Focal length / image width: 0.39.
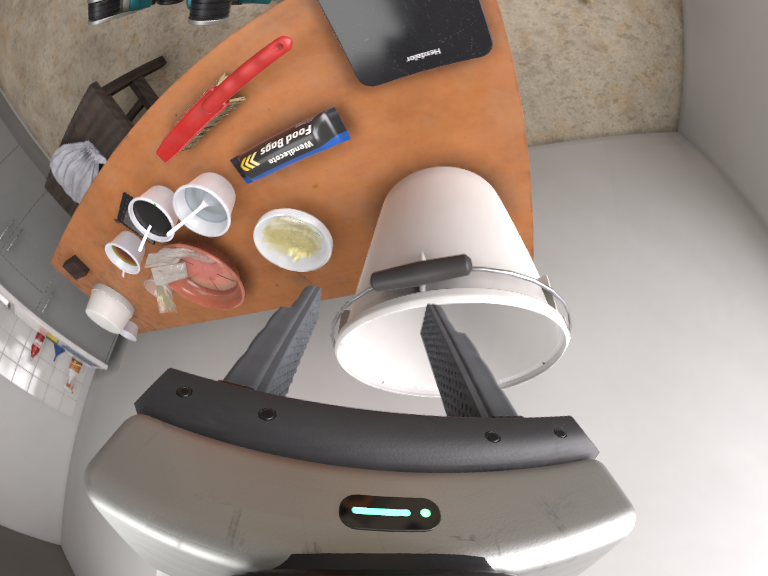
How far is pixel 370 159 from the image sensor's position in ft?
1.370

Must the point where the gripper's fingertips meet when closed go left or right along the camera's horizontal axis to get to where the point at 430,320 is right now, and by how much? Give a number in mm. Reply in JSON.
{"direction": "right", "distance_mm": 38}

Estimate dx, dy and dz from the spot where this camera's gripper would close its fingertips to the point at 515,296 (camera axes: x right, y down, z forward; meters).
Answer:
(0.118, -0.009, 0.028)

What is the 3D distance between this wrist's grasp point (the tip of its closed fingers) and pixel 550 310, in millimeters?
165

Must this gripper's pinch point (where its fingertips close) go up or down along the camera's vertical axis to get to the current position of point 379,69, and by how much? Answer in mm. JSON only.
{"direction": "up", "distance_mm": 275}

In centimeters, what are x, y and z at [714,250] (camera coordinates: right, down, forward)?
(98.3, -11.2, 49.6)

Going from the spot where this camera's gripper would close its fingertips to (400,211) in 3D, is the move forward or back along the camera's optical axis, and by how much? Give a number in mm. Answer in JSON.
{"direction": "forward", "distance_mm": 162}

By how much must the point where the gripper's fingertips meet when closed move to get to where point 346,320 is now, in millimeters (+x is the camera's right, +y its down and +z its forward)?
(-37, 23, 149)

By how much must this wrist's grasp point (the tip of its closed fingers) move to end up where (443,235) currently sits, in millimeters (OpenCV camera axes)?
(69, -70, 92)

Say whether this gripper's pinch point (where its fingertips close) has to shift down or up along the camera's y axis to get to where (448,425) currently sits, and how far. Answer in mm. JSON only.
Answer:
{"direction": "down", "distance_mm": 21}

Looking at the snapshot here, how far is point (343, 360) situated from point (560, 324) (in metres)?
0.259

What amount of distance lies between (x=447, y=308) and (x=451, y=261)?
0.300m

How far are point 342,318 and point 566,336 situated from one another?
25.7 cm

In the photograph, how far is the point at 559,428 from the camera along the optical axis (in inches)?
2.92

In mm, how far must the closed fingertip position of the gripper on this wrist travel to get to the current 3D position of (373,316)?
57

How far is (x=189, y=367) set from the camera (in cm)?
106.1

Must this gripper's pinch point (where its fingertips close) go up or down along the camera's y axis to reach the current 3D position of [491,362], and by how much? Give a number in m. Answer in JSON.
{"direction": "down", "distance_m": 0.101}

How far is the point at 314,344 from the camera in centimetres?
88.0

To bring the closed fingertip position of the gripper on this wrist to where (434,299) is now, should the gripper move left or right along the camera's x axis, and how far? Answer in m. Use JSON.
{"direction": "right", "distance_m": 0.049}

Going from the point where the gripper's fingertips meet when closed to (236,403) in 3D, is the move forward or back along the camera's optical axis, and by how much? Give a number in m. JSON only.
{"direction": "back", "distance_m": 0.142}
